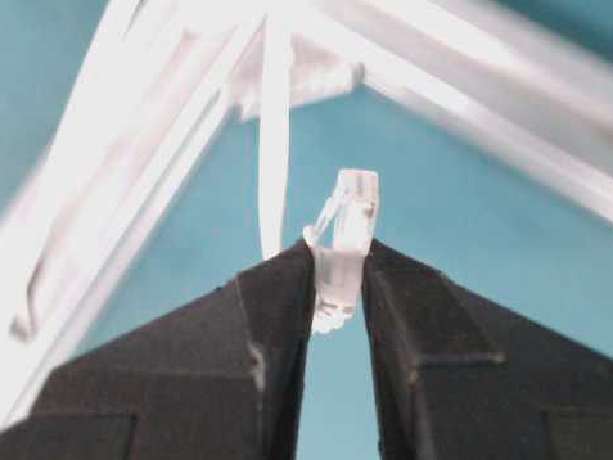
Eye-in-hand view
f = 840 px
### i need the depth for the spot at 487,14
Approximately 10.0 inches

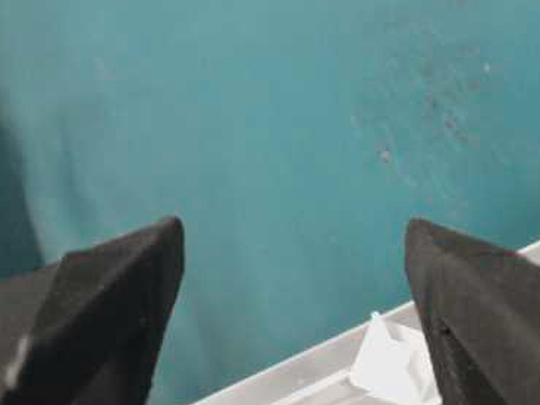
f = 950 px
### i need the depth for the spot at 303,295
Approximately 11.7 inches

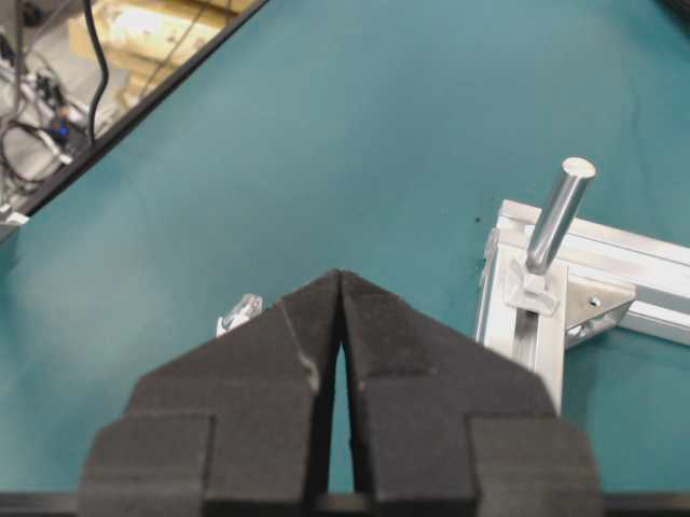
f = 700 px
### i need the depth for the spot at 686,207
Approximately 14.8 inches

